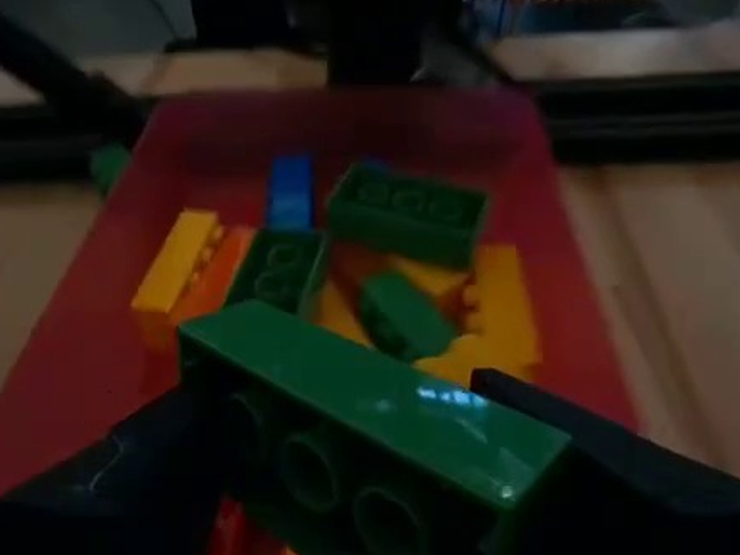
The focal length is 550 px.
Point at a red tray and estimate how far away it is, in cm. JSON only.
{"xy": [462, 137], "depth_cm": 27.6}
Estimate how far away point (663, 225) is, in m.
0.290
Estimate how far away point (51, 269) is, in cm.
30.3
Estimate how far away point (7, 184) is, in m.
0.363
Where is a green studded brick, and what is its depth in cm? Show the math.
Location: (284, 269)
Endpoints: (243, 264), (324, 275)
Size in the image = √((324 − 243)² + (275 − 264)²) = 82 px
True size ≈ 3.3 cm
Depth = focal length × true size / size in the image = 550 × 3.3 / 82 = 22.1 cm
